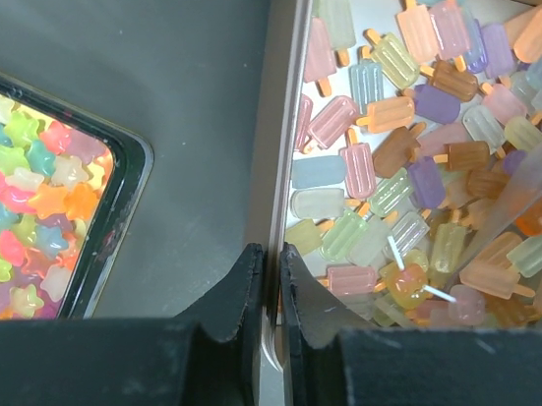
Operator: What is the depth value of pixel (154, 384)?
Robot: 3.3 centimetres
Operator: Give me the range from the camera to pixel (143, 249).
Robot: 23.8 centimetres
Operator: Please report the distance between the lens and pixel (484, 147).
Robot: 20.1 centimetres
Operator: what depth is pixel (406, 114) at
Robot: 20.0 centimetres
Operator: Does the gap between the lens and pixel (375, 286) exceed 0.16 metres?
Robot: yes
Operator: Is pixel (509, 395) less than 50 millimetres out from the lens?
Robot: yes
